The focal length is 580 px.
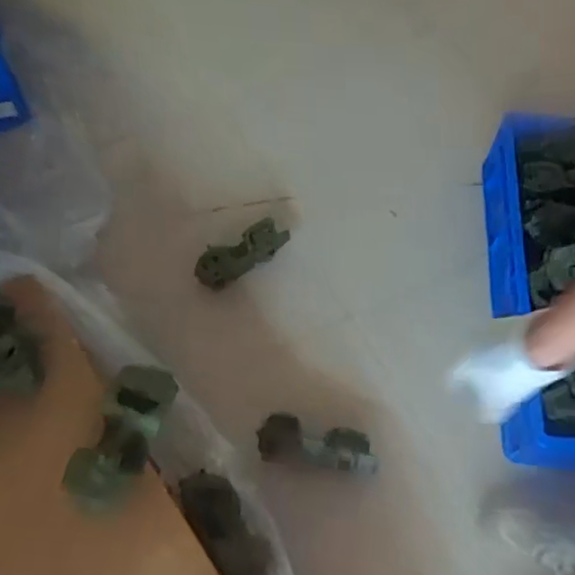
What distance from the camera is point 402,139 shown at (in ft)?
3.955

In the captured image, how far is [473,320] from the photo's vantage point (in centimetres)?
115.1

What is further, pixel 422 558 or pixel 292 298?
pixel 292 298

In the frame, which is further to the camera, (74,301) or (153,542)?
(74,301)

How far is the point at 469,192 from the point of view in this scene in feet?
3.937

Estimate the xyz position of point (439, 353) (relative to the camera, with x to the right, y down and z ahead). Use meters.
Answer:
(0.295, 0.128, 1.134)

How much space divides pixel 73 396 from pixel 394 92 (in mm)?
847

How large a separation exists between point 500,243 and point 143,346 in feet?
2.218

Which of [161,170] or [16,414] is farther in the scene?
[161,170]

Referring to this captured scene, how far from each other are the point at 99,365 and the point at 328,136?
0.696 metres

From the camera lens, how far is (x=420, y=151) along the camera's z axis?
1206mm

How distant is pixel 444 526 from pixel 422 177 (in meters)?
0.675

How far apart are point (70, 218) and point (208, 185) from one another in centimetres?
29.2

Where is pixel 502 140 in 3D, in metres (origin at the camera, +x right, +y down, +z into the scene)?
(0.429, -0.294, 1.163)

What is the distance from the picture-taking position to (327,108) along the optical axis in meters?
1.255

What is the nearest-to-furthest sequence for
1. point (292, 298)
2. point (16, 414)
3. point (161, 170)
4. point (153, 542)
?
point (153, 542)
point (16, 414)
point (292, 298)
point (161, 170)

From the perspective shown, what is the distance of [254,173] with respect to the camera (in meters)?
1.247

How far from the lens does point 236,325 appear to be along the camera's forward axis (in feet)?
3.619

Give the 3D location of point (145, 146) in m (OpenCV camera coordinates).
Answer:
(-0.314, -0.312, 1.292)

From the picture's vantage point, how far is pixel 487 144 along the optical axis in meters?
1.195

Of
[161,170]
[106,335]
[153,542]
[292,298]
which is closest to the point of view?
[153,542]

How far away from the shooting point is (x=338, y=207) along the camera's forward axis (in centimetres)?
123.2

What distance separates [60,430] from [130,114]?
766mm
